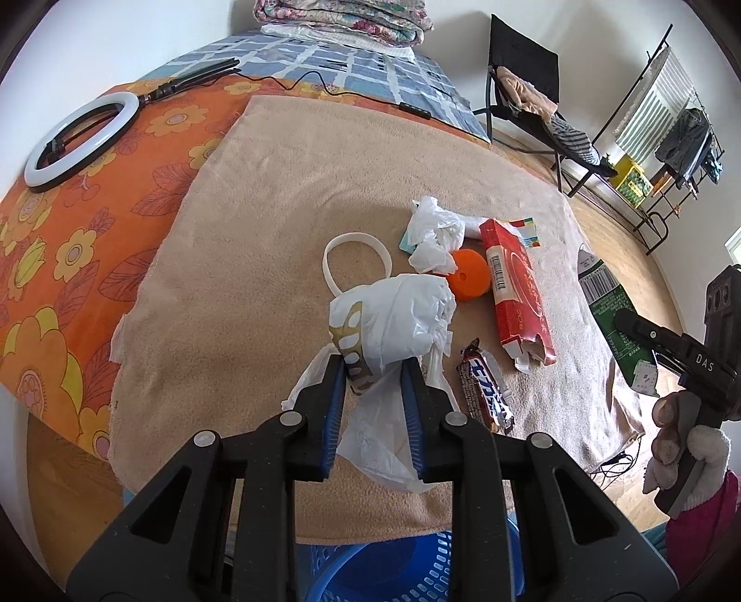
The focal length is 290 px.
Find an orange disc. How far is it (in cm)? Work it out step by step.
Location: (470, 276)
Edges: (458, 250), (477, 298)
Size in pixels = √((477 − 458)² + (298 − 250)²) = 52 px
True size ≈ 4.4 cm
Distance from the camera = focal length × true size / size in pixels = 290 × 4.4 / 52 = 24.5 cm
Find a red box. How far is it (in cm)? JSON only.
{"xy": [514, 297], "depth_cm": 22.9}
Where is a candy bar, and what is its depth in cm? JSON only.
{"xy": [484, 394], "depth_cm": 19.2}
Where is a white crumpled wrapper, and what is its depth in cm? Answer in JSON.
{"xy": [433, 239], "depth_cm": 23.3}
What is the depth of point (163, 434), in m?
0.127
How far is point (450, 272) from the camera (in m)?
0.226
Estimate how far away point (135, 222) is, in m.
0.197
